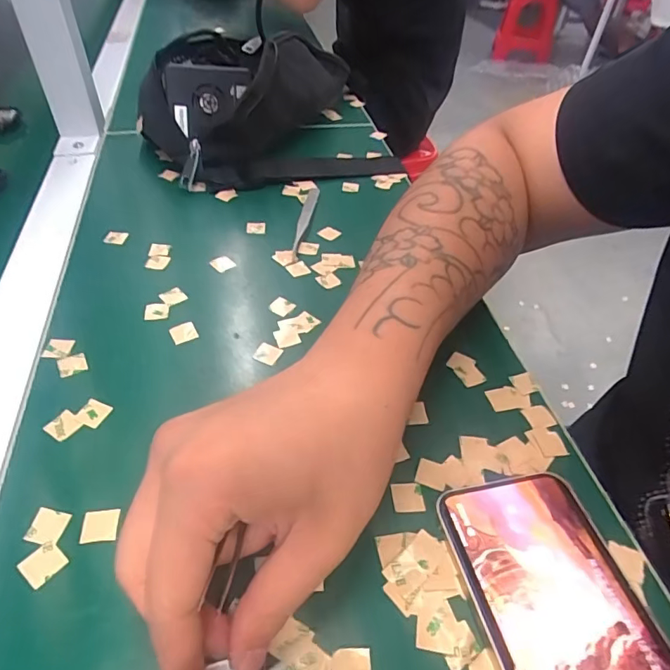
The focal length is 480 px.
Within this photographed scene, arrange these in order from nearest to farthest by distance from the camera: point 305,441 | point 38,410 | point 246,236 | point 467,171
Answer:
point 305,441
point 38,410
point 467,171
point 246,236

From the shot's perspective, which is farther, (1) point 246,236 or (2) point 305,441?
(1) point 246,236

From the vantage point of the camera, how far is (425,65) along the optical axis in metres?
1.130

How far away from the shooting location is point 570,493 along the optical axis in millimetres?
241

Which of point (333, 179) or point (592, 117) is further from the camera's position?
point (333, 179)

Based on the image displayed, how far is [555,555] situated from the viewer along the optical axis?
0.214 metres

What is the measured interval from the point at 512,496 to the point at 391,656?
93 mm

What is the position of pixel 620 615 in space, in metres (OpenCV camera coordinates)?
(0.118, 0.117, 0.199)

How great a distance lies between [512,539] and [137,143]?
50.9cm

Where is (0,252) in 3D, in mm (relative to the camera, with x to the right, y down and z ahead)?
(-545, -135, 773)

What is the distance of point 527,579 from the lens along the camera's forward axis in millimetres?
207

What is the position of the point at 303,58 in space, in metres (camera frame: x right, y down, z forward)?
(-0.035, -0.305, 0.536)

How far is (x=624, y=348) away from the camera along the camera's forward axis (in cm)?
144.2

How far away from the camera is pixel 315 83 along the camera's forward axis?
557 millimetres

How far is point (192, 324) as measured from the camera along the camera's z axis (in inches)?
12.35

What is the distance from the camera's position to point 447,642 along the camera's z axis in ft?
0.635

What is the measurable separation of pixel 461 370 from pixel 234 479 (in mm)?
192

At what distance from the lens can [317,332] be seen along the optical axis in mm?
319

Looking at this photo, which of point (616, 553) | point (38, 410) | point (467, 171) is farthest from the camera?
point (467, 171)

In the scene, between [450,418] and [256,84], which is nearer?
[450,418]

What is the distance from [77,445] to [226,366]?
0.091 meters

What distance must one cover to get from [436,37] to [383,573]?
3.996 ft
